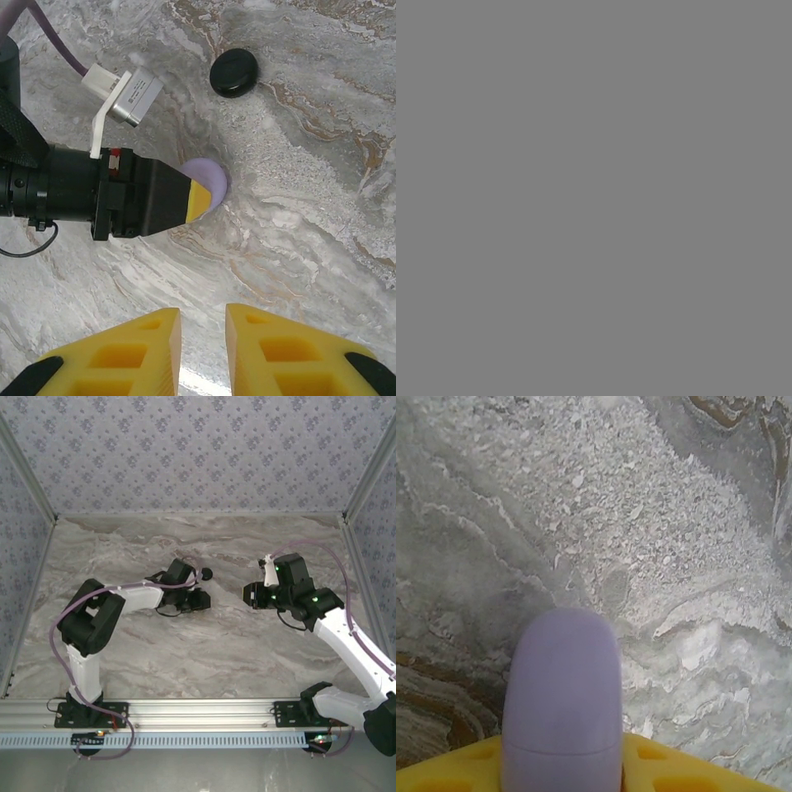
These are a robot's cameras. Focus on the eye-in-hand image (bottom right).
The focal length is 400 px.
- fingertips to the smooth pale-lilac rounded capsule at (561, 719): 1.2in
